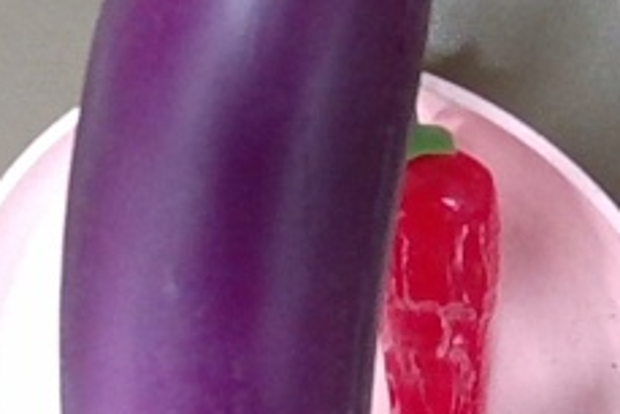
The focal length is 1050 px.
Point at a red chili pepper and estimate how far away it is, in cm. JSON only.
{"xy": [439, 299], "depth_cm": 21.4}
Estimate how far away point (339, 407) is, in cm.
12.2
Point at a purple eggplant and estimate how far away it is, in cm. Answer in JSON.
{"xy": [261, 39], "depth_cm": 10.3}
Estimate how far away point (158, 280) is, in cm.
11.2
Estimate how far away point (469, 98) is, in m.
0.216
